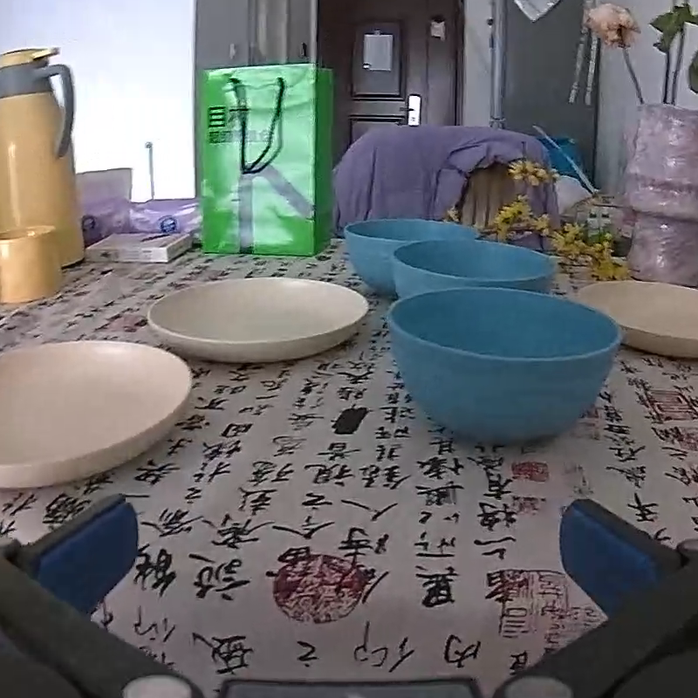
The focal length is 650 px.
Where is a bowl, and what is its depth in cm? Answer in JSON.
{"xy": [496, 365], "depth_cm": 33.2}
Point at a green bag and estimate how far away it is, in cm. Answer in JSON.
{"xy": [263, 120], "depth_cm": 84.9}
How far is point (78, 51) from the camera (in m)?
2.917
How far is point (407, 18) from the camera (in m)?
4.644
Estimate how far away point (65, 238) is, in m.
0.820
